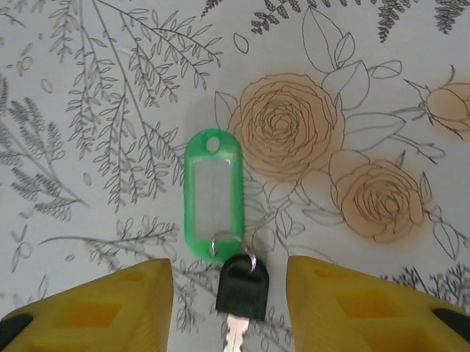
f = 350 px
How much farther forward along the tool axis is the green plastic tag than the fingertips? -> around 41mm
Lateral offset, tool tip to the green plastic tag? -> 6mm left
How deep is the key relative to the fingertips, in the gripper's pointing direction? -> around 18mm
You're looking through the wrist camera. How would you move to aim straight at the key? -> 5mm right / 25mm down
